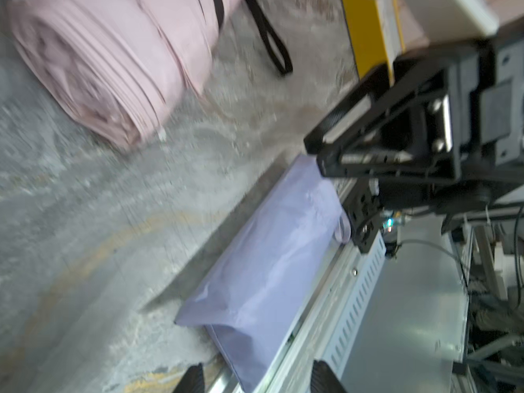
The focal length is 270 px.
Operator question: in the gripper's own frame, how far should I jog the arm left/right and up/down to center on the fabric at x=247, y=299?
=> Left: 0.6 centimeters, down: 2.0 centimeters.
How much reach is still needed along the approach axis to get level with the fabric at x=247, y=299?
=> About 5.8 centimeters.
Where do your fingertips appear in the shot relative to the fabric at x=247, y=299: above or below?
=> Below.
